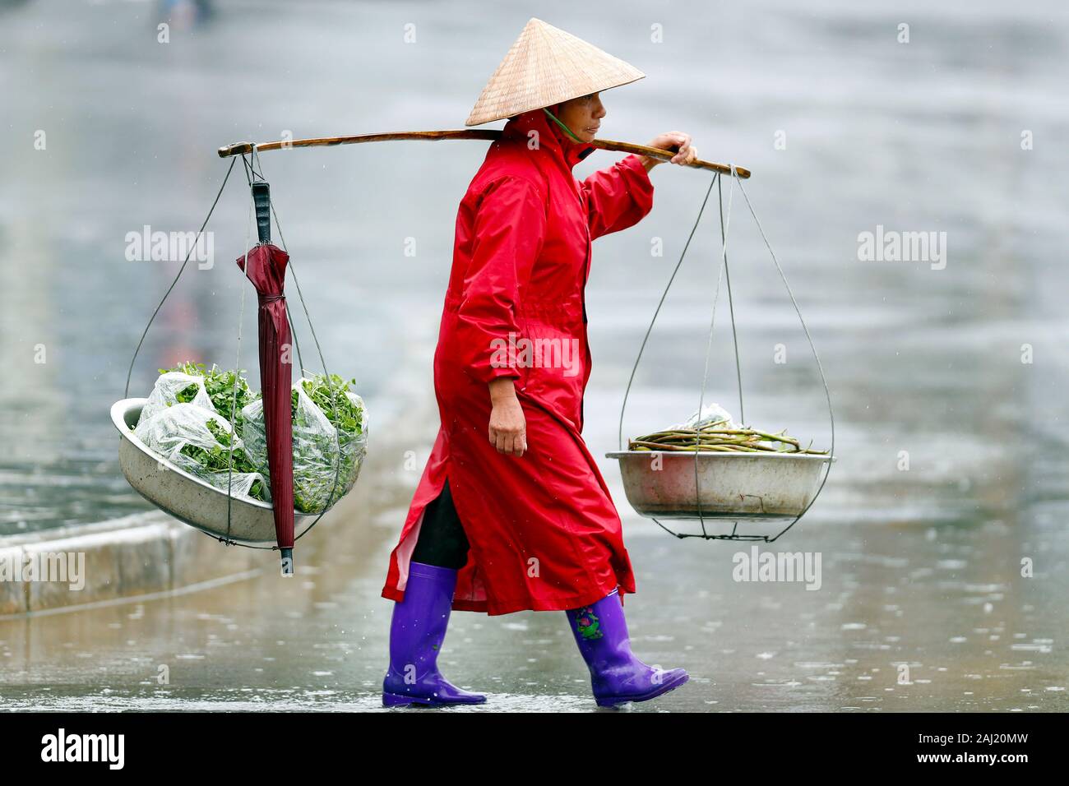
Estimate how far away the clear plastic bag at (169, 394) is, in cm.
843.7
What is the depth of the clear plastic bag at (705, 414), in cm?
846.1
